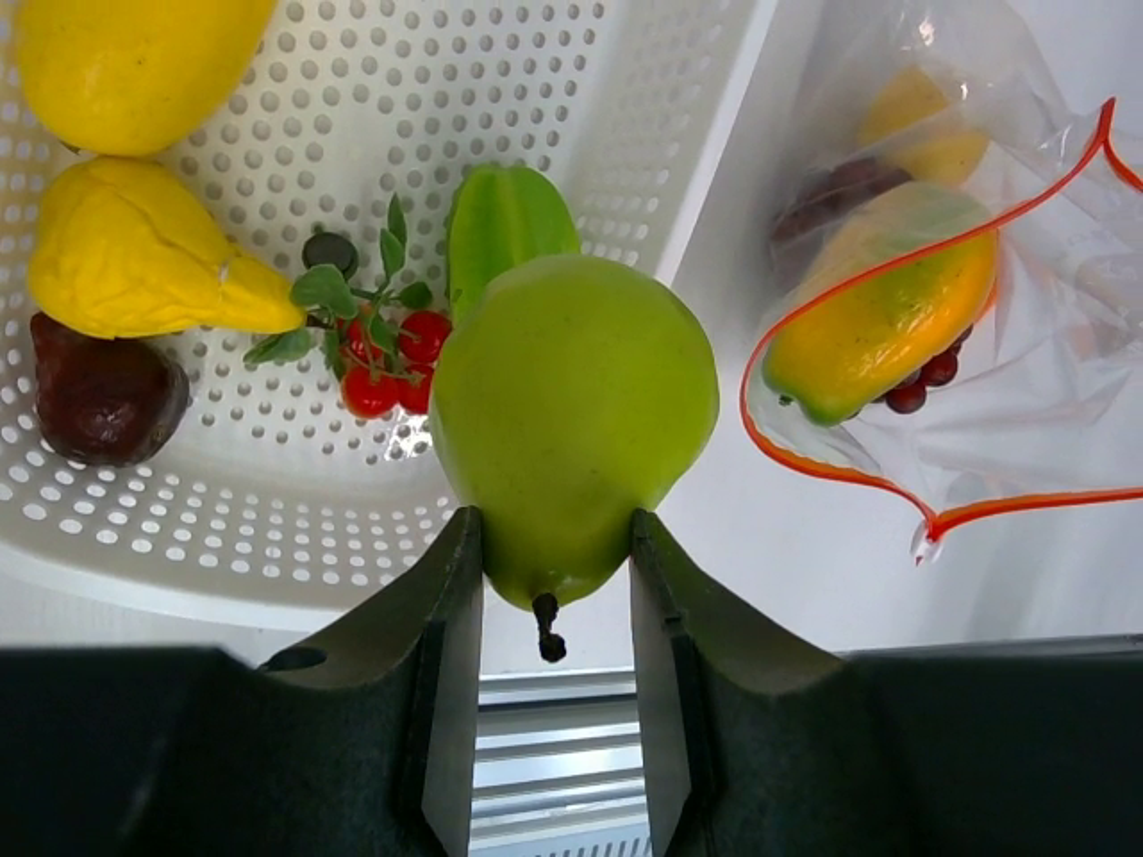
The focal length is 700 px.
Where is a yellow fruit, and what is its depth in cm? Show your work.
Pixel: (133, 259)
Edges: (166, 170), (166, 332)
Span in pixels = 332 - 170 = 162 px
Physical span ≈ 5.8 cm
Depth = focal length × physical span / span in pixels = 700 × 5.8 / 162 = 25.1 cm
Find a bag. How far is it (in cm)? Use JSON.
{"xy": [958, 231], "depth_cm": 22.9}
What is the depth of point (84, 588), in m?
0.235
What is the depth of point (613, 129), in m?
0.321
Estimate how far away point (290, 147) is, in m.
0.288
